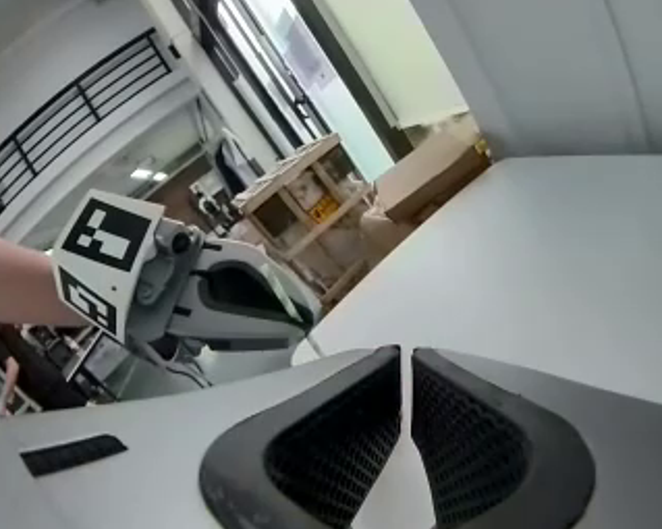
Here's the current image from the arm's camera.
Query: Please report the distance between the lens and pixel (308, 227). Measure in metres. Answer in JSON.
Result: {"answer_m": 1.46}
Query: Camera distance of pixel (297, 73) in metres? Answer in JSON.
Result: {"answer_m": 1.88}
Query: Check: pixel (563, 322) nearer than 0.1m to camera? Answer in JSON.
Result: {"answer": false}
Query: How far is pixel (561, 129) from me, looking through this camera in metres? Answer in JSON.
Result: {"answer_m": 0.47}
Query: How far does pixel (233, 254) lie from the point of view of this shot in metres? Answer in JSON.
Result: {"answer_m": 0.28}
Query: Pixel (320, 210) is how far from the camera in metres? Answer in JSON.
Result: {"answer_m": 1.49}
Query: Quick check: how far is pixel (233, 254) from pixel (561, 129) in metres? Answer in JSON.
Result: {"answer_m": 0.62}
